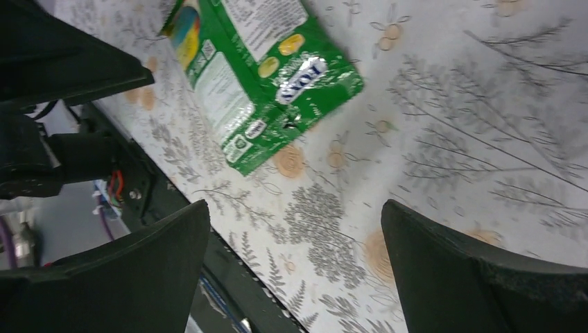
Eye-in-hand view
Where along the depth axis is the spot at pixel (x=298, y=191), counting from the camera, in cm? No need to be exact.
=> 24 cm
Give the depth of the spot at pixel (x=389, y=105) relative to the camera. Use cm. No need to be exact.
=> 19 cm
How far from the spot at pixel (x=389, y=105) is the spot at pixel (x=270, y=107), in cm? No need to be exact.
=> 9 cm
